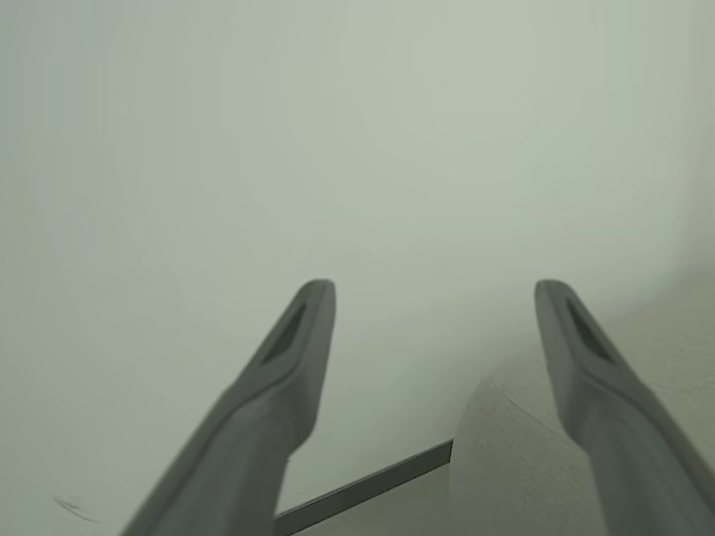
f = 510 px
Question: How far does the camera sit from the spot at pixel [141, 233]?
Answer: 0.634 metres

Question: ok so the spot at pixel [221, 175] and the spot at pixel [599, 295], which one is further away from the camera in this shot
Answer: The spot at pixel [599, 295]

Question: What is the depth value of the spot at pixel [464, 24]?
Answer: 0.711 metres

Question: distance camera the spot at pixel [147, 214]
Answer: 0.630 metres

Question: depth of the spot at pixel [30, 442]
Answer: 0.656 metres

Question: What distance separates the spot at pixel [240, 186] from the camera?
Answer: 0.662 metres

